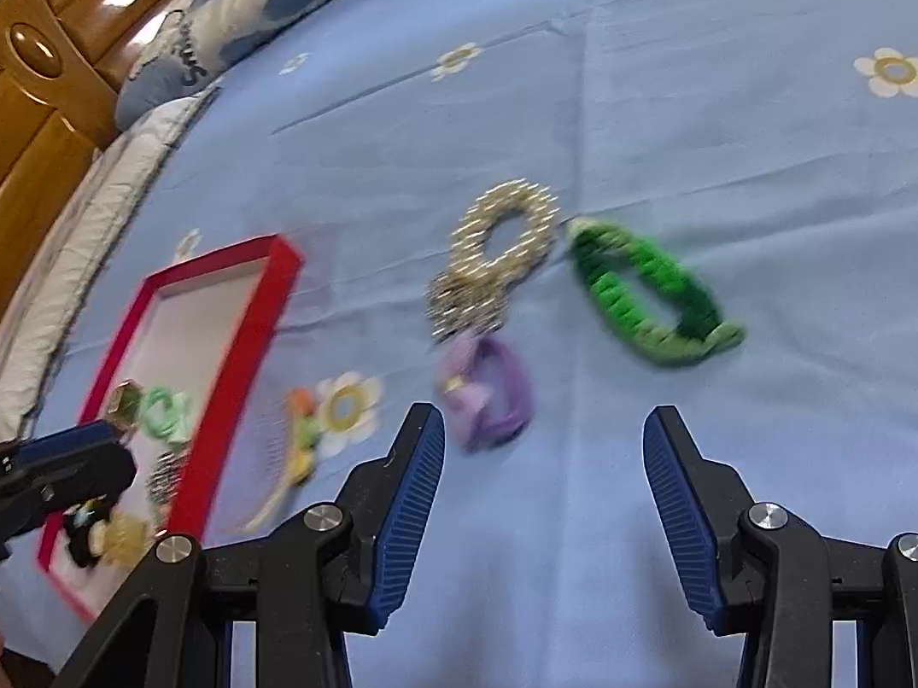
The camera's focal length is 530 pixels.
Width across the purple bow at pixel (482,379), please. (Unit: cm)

approx. 3.6 centimetres

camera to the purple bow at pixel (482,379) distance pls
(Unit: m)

approx. 0.206 metres

